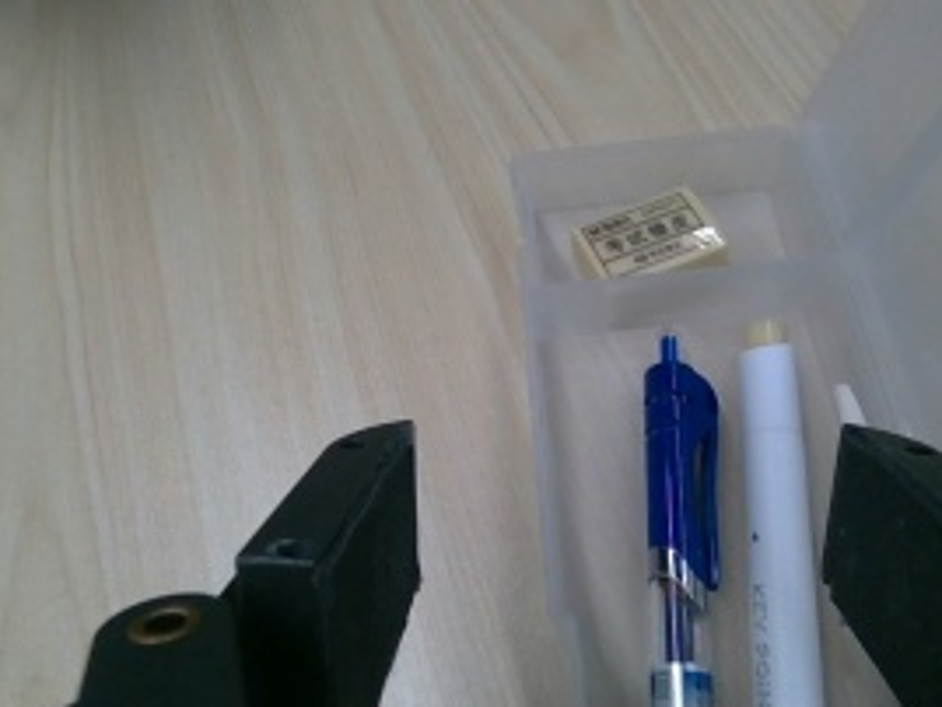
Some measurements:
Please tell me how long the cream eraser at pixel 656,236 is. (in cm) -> 3.4
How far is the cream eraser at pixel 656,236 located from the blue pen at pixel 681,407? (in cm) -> 4.6
